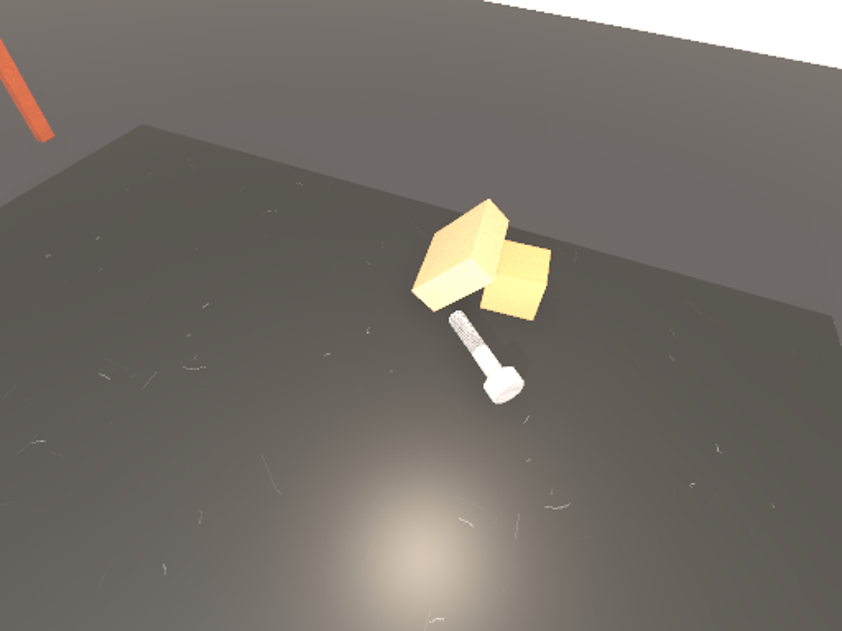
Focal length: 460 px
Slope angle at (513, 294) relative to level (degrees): 90 degrees
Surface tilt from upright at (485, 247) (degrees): 50 degrees
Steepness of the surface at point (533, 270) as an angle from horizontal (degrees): 0 degrees
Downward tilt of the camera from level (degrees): 49 degrees
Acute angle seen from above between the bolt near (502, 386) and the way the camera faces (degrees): 31 degrees
